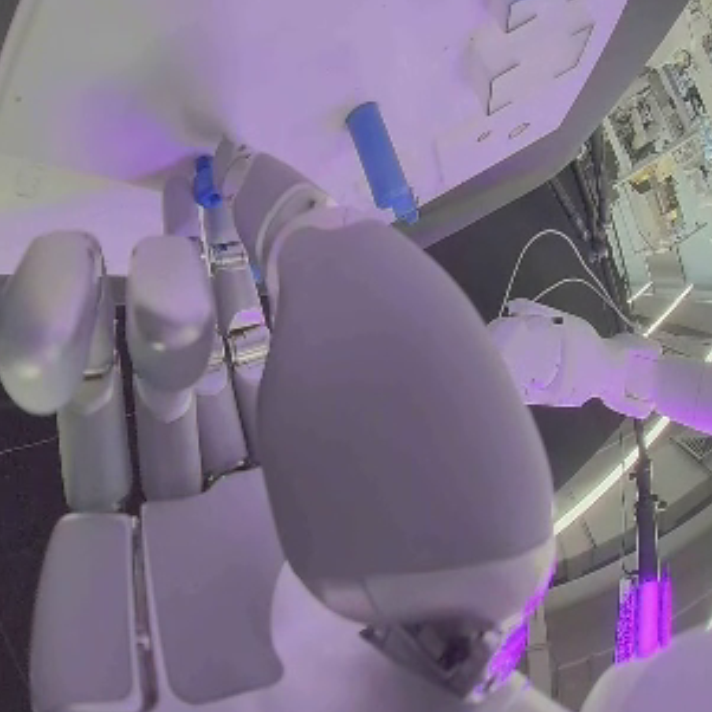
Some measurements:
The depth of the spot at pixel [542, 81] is 14.4 centimetres.
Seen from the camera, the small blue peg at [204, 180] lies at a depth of 10.8 centimetres.
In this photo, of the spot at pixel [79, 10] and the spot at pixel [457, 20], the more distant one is the spot at pixel [457, 20].
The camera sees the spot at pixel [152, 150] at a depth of 10.0 centimetres.
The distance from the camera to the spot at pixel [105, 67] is 5.8 centimetres.
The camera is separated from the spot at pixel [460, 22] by 10.7 centimetres.
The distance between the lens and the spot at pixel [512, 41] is 11.0 centimetres.
